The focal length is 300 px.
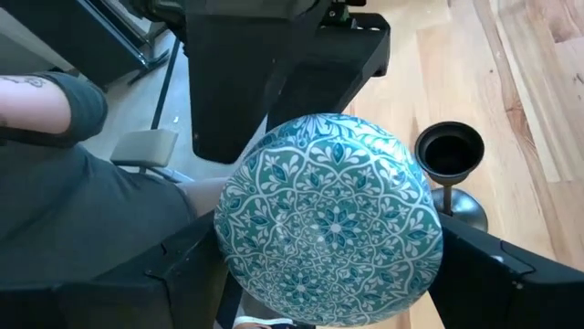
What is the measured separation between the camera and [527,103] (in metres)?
0.30

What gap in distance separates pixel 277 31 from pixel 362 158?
0.120ft

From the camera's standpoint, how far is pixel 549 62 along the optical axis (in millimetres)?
302

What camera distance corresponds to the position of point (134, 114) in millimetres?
2222

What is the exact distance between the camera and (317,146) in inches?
2.90

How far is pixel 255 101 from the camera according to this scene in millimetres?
77

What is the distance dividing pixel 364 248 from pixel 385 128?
0.30 meters

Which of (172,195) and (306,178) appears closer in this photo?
(306,178)

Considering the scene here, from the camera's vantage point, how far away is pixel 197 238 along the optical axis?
0.07m

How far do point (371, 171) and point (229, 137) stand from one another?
0.131ft

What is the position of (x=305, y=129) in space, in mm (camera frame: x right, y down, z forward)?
(2, -9, 79)

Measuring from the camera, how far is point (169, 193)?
0.62 m

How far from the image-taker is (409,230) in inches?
2.97

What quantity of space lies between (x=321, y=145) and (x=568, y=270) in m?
0.06

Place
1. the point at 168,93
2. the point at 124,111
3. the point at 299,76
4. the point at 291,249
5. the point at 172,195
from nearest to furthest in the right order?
the point at 291,249, the point at 299,76, the point at 172,195, the point at 168,93, the point at 124,111

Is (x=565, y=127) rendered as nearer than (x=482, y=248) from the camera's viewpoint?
No

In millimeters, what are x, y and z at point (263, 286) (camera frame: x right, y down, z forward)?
(-11, 38, 90)
